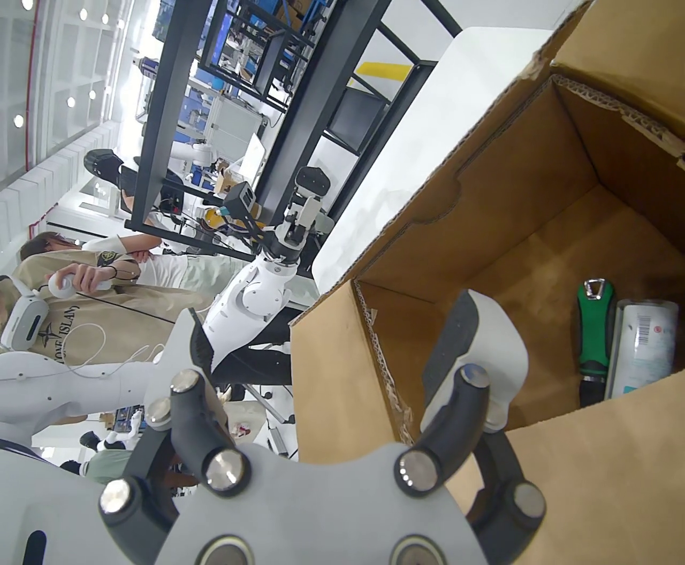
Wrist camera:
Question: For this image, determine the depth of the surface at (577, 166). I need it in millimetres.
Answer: 221 millimetres

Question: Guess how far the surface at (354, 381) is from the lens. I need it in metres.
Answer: 0.241 metres

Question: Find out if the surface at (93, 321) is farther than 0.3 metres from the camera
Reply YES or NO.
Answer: YES

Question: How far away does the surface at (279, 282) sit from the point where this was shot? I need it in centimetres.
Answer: 49.3 centimetres

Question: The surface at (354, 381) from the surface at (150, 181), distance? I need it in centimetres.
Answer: 65.2 centimetres

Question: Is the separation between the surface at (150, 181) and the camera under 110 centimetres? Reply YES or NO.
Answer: YES

